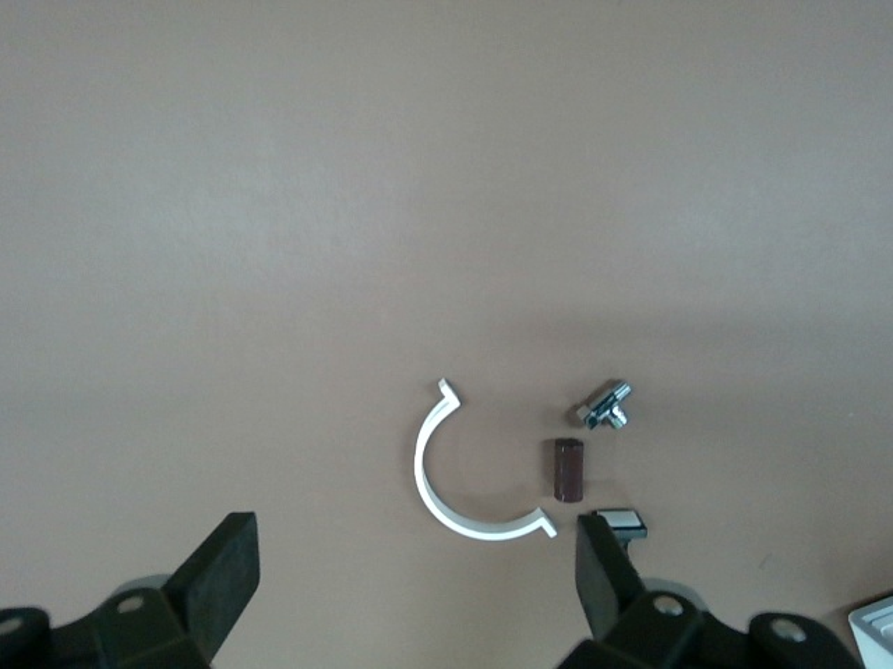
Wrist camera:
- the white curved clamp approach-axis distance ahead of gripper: 0.387 m
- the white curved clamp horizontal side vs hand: Right
